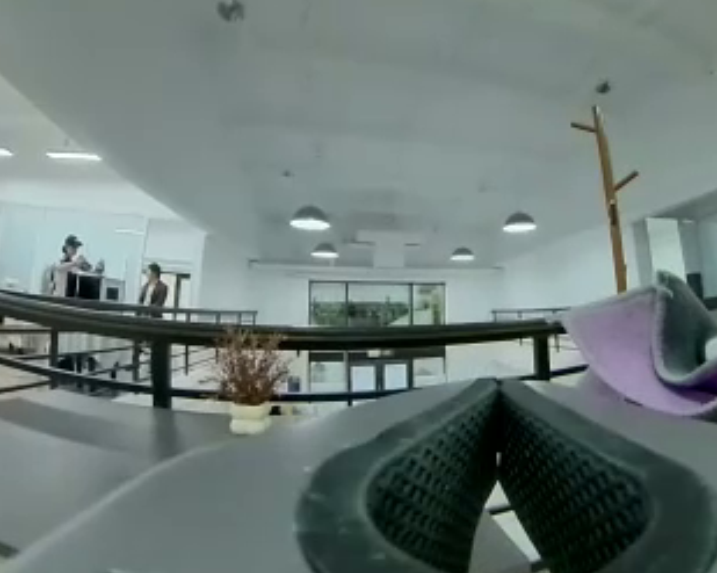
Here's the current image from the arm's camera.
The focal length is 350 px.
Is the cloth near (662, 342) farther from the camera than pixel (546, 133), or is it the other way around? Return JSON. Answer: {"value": "pixel (546, 133)"}
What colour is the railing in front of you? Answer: The railing is black.
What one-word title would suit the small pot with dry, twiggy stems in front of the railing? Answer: Plant
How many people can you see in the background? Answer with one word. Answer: Two
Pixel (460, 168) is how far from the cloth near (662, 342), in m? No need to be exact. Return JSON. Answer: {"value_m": 6.0}
